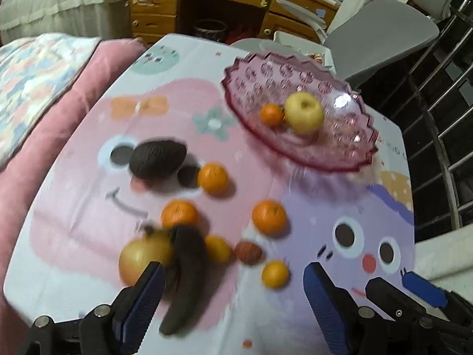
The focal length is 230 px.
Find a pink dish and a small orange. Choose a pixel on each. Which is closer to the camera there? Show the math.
Pink dish: at (344, 158), depth ≈ 32.4 cm
Small orange: at (274, 273), depth ≈ 25.7 cm
Compare the depths: 25.7 < 32.4
Closer: small orange
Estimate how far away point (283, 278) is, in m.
0.258
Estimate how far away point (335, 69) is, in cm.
65.4
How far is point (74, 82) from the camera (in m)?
0.495
